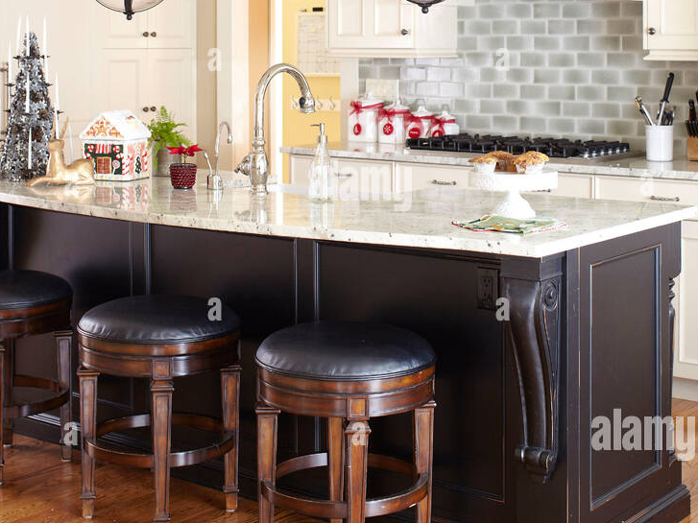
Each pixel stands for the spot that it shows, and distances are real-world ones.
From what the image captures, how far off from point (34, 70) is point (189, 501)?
174 cm

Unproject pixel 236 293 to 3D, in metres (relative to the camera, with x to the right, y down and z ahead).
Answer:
(-0.36, 0.10, 3.82)

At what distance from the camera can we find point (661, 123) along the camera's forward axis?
521 centimetres

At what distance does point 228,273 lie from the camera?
384cm

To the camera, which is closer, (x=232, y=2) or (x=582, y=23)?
(x=582, y=23)

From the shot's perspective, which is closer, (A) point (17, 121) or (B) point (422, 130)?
(A) point (17, 121)

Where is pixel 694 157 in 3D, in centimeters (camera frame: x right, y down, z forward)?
(151, -45, 521)

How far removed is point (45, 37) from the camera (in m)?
6.31

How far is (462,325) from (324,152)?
799 mm

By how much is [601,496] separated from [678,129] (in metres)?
2.62

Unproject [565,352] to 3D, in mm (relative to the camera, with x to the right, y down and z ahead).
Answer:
(566, 237, 3123)

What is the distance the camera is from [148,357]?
339 centimetres

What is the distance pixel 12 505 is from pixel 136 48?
3.60 meters

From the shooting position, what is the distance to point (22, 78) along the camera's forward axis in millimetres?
4448

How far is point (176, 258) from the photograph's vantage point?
3.99 metres

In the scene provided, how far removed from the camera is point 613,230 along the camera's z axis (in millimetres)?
3202

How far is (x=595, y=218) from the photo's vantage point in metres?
3.36

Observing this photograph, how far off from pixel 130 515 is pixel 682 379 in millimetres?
2506

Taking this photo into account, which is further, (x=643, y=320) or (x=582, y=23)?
(x=582, y=23)

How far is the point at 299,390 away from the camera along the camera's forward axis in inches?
120

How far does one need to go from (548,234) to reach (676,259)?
2.50 feet

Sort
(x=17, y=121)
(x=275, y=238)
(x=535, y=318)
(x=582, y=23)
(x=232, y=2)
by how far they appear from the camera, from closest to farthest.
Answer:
1. (x=535, y=318)
2. (x=275, y=238)
3. (x=17, y=121)
4. (x=582, y=23)
5. (x=232, y=2)

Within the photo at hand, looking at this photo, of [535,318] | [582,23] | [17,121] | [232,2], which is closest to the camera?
[535,318]
